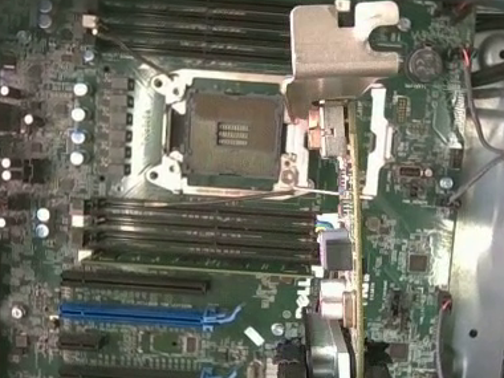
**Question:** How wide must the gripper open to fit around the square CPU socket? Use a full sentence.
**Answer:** A gripper closing on the square CPU socket needs an opening of about 57 mm.

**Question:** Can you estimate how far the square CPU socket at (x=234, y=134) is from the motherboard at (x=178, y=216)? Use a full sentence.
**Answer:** As the crow flies, the motherboard at (x=178, y=216) to the square CPU socket at (x=234, y=134) is 61 mm.

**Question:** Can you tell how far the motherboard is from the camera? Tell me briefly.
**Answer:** From the lens, the motherboard is about 323 mm away.

